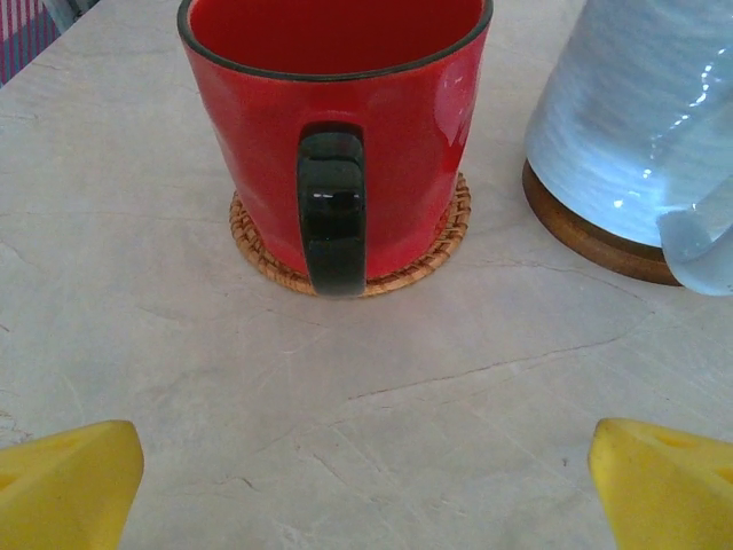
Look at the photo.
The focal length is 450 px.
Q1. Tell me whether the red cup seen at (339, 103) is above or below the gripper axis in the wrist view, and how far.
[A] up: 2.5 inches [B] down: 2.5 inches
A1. [A]

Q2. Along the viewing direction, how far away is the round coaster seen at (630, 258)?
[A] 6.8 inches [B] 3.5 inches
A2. [A]

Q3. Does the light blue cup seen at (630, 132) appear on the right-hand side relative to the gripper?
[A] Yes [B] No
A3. [A]

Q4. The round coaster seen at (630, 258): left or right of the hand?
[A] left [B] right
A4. [B]

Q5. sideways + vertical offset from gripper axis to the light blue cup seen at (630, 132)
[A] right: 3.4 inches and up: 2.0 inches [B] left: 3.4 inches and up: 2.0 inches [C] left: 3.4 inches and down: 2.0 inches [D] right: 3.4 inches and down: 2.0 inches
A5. [A]

